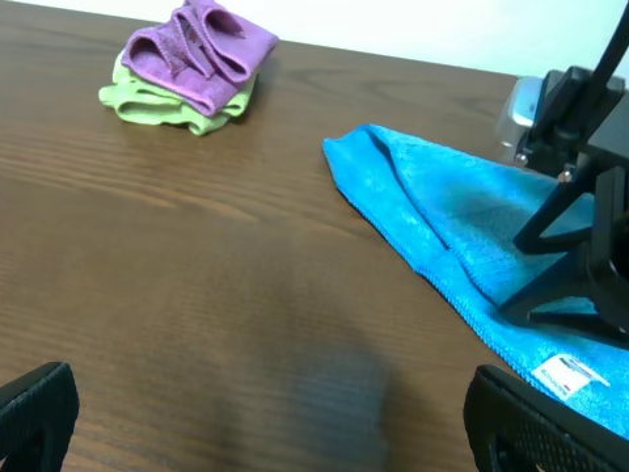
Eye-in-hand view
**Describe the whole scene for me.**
A purple cloth sits on top of a green one near the far edge of a brown wood-grain table. A bright blue cloth lies on the right, with a black robotic gripper reaching over it. Two more black gripper fingers show at the bottom corners.

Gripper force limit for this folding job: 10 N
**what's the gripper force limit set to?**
The gripper force limit is 10 N.

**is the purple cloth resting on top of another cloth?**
Yes, it's on top of a green cloth.

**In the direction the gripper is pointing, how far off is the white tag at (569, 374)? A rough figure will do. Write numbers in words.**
Twelve centimetres

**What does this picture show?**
A dark wooden table with several colored cloths on it, and black robot gripper parts coming in from the edges.

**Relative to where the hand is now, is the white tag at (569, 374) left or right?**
Right

